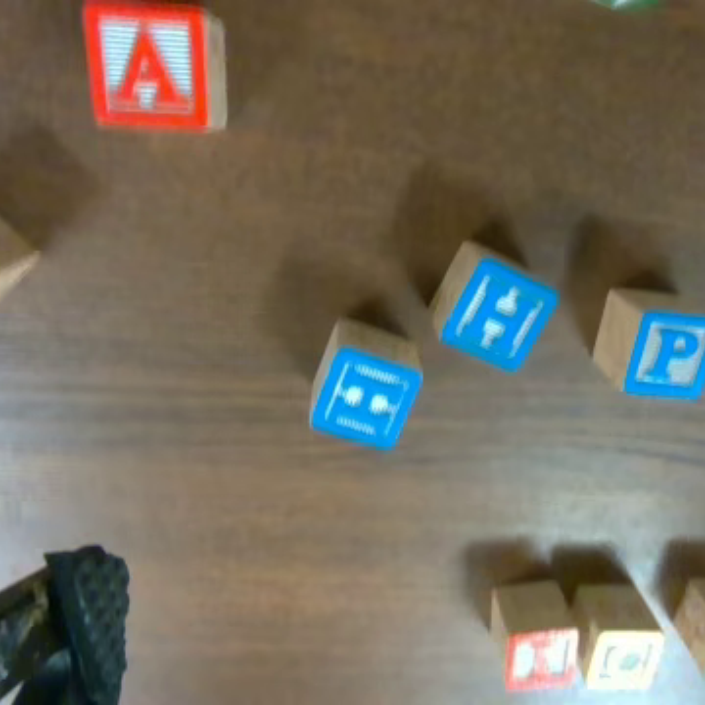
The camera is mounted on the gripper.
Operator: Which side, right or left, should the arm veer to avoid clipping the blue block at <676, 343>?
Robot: Left.
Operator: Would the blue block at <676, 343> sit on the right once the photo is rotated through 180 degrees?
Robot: No.
